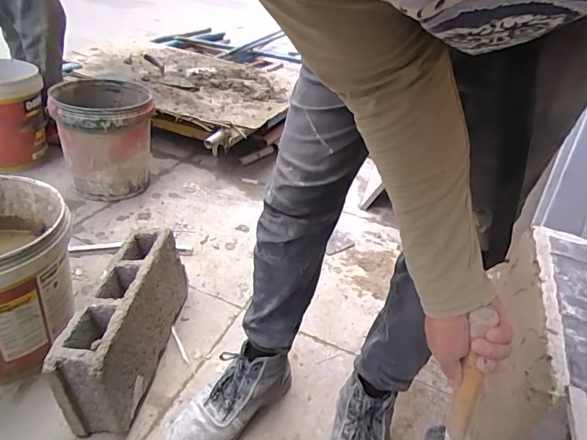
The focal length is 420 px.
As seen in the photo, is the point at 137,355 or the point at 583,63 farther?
the point at 137,355

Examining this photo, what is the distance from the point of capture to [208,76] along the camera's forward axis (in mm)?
1965

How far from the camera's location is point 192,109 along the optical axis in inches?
64.92

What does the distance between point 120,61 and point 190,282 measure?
145.2cm

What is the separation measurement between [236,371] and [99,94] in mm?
1108

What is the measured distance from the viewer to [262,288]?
72.6cm

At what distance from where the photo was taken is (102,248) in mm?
1224

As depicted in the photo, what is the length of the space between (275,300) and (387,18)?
0.505 meters

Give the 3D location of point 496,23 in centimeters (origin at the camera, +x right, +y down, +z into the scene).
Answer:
(12.0, -11.7, 25.5)

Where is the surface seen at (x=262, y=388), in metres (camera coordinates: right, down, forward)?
(-0.058, 0.313, 0.781)

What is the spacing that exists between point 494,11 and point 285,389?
819 mm

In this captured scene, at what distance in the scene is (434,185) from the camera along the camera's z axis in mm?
426

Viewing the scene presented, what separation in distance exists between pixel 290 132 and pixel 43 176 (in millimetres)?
1244

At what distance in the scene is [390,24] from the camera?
1.075 ft

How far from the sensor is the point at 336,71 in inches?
14.35

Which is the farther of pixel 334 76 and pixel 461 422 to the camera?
pixel 461 422

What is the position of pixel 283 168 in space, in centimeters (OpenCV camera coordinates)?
(-1.4, -7.0, 57.5)

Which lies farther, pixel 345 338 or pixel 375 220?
pixel 375 220

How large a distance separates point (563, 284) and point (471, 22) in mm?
694

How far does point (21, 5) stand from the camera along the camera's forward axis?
1358mm

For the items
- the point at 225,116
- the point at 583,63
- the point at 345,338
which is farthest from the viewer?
the point at 225,116

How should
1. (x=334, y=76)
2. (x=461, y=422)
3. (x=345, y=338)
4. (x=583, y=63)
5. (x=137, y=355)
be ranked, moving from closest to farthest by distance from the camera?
(x=334, y=76)
(x=583, y=63)
(x=461, y=422)
(x=137, y=355)
(x=345, y=338)

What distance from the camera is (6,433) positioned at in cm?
76.7
